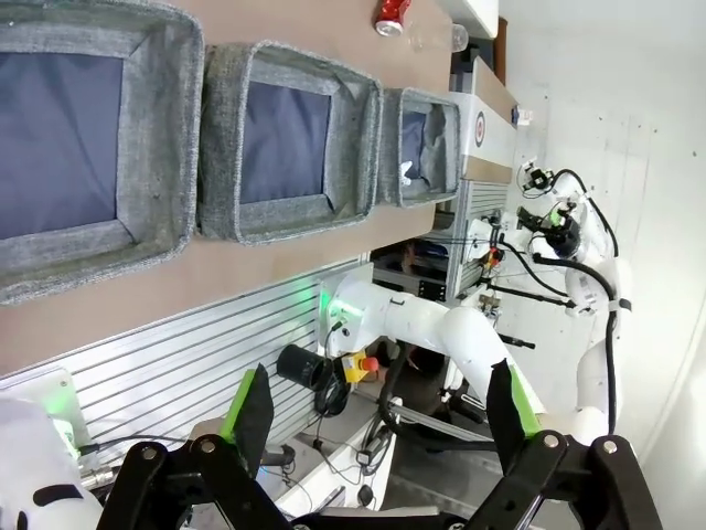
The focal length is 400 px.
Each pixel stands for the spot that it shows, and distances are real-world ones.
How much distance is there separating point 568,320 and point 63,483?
3545 mm

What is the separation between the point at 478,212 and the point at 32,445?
6.932ft

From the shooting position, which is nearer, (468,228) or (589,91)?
(468,228)

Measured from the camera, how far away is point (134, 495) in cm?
7.6

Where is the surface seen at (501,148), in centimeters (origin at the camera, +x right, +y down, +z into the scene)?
(92.3, -78.5, 237.3)

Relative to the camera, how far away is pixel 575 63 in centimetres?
263.0

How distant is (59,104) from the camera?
0.847 feet

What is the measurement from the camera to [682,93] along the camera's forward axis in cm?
219.4

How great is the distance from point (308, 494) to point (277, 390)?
27.8 centimetres

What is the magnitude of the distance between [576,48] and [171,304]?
3.494 m

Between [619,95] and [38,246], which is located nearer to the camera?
[38,246]

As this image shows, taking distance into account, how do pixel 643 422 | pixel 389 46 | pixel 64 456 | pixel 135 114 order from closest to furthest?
pixel 135 114, pixel 64 456, pixel 389 46, pixel 643 422

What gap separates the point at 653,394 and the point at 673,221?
1537 millimetres

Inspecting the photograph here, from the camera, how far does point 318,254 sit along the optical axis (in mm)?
660

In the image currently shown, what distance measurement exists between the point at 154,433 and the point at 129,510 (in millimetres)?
645

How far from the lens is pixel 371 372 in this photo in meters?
1.077

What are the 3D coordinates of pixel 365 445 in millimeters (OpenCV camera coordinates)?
(25, 514, 1107)

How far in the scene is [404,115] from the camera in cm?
78.7

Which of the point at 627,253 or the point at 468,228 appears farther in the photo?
the point at 627,253

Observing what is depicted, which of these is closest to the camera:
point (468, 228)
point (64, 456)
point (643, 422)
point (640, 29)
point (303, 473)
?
point (64, 456)

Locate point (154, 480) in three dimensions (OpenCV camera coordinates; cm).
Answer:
(-5.2, 5.4, 8.4)

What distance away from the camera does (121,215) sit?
34.3cm

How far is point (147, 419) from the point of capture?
0.578 meters
